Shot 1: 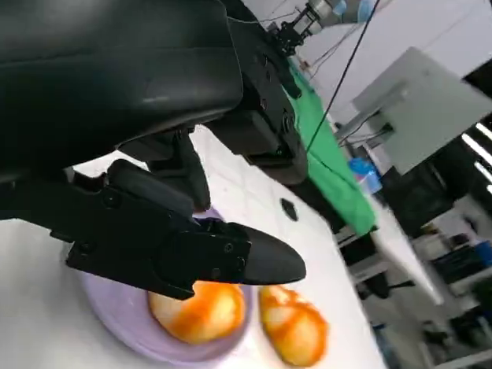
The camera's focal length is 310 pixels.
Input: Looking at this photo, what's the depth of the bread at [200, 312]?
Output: ~9.8 inches
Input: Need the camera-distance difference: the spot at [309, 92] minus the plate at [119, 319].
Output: ~37.1 inches
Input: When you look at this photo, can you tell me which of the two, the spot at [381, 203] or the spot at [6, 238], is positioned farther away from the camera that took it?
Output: the spot at [381, 203]
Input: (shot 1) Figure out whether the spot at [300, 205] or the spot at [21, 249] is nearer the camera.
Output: the spot at [21, 249]
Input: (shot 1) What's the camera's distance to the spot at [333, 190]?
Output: ~29.0 inches
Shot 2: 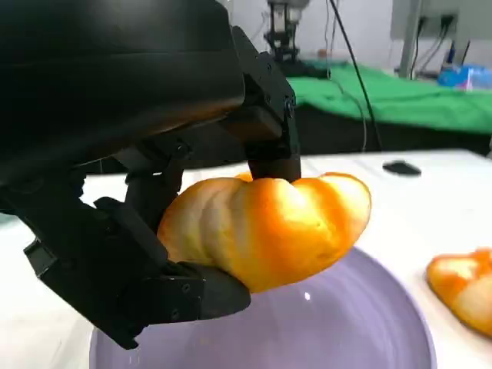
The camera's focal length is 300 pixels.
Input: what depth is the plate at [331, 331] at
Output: ~7.9 inches
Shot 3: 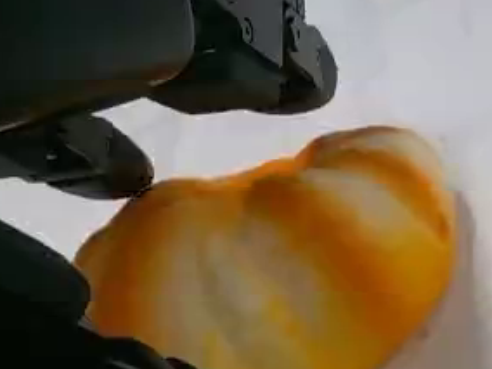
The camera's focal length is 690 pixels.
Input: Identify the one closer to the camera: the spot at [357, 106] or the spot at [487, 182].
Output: the spot at [487, 182]
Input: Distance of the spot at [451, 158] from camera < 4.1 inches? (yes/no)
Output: no
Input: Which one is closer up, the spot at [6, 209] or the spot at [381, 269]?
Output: the spot at [381, 269]
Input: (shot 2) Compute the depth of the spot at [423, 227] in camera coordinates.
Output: ~12.9 inches
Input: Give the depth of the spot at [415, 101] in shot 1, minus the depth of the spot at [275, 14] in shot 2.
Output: 11.8 inches
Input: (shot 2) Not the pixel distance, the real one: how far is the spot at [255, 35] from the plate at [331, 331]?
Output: ~63.3 inches
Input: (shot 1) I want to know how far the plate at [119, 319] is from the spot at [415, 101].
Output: ~48.5 inches
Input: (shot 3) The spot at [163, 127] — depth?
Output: ~12.6 inches
